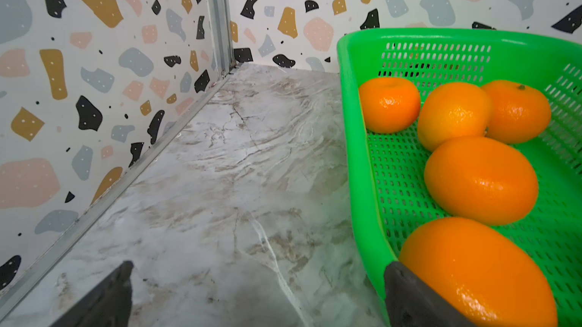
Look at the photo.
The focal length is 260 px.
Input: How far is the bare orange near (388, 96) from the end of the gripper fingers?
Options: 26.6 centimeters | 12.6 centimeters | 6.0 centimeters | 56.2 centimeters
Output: 26.6 centimeters
